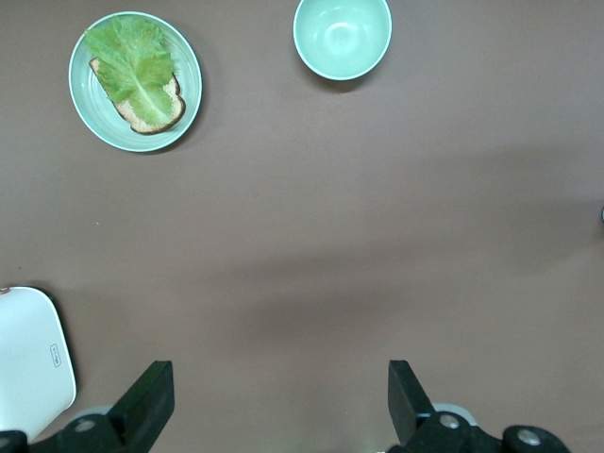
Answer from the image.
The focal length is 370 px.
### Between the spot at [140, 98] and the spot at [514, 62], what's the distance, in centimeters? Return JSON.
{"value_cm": 56.6}

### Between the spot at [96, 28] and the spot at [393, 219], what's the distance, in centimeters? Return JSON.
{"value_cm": 52.7}

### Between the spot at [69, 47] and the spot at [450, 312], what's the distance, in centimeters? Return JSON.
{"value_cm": 74.6}

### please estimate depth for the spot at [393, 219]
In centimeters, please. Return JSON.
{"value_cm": 59.6}

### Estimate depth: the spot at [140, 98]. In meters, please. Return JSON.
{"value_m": 0.534}

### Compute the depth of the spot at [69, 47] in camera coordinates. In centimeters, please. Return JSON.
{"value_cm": 56.0}

